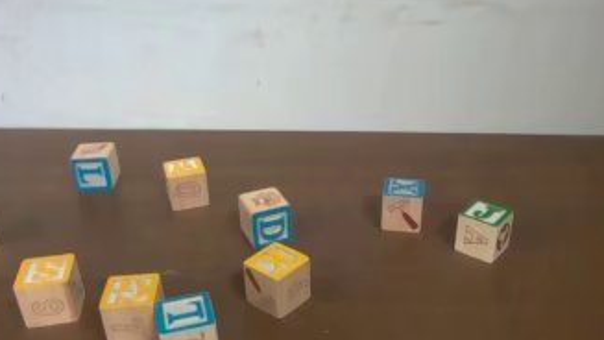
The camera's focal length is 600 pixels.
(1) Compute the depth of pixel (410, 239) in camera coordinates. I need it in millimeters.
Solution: 445
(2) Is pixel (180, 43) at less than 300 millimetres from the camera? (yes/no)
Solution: no
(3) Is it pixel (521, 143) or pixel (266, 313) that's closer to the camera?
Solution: pixel (266, 313)
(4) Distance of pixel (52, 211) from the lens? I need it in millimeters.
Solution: 499
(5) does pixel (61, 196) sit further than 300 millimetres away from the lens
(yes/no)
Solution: yes
